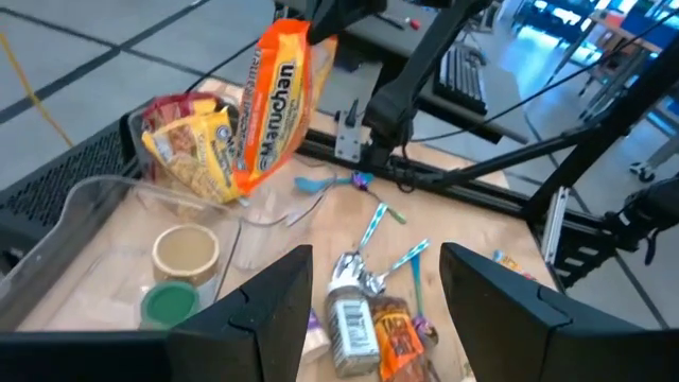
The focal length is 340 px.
<question>Would you say the surface at [210, 188] sits under 200 mm away from the camera?
A) Yes
B) No</question>
<answer>B</answer>
<question>How far from the camera would you say the yellow ramen packet at [196, 149] is?
A) 815 mm
B) 248 mm
C) 449 mm
D) 1478 mm</question>
<answer>C</answer>
<question>Which object lies further away from the lens, the surface at [146, 62] or the surface at [150, 114]?
A) the surface at [146, 62]
B) the surface at [150, 114]</question>
<answer>A</answer>
